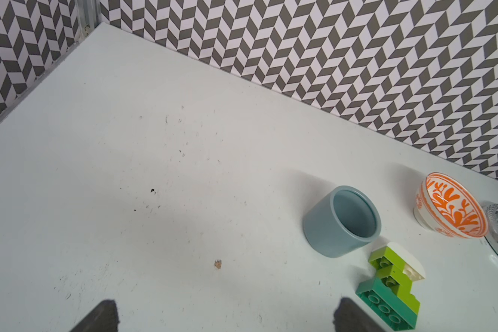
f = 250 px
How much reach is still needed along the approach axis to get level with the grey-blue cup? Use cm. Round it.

19 centimeters

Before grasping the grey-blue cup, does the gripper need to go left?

No

